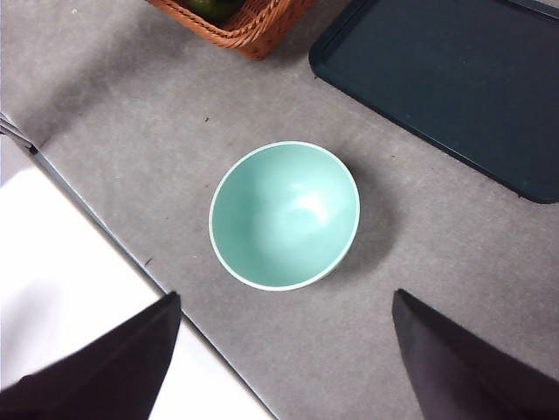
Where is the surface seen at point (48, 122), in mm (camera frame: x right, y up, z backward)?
(-288, 104, -479)

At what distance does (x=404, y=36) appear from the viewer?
0.39m

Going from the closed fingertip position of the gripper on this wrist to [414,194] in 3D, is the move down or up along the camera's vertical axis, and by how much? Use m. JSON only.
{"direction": "up", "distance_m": 0.042}

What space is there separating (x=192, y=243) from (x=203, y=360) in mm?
105

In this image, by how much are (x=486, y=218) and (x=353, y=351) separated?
0.484 feet

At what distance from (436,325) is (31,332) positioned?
418 millimetres

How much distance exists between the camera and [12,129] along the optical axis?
48.6 centimetres

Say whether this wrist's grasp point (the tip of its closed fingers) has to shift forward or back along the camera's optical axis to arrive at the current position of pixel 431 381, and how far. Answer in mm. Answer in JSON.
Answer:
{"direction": "back", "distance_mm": 27}

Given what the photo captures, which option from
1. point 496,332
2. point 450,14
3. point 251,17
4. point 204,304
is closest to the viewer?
point 496,332

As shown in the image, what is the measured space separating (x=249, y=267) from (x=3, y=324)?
280mm

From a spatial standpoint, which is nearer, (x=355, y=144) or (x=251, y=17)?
(x=355, y=144)

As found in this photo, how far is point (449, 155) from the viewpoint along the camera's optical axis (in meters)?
0.34

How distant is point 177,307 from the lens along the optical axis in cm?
12.0

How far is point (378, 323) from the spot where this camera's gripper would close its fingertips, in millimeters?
205

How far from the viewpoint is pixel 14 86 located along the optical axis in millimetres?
521

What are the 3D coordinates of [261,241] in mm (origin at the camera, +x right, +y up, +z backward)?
(-22, -29, -342)

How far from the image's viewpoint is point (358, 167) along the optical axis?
35.5 cm

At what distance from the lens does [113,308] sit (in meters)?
0.37

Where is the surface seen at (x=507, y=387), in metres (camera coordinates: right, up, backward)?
(0.040, -0.032, -0.072)

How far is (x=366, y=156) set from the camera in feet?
1.17

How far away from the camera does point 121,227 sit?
15.78 inches

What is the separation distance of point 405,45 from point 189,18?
212 millimetres

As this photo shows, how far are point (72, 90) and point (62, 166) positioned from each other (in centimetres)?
10.5

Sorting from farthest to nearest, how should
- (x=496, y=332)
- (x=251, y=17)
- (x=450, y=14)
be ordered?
(x=251, y=17) → (x=450, y=14) → (x=496, y=332)

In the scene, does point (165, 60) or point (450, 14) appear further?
point (165, 60)

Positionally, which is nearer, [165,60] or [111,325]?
[111,325]

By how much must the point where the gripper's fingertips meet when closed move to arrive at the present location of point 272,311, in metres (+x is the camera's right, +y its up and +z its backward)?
(-0.013, -0.057, -0.210)
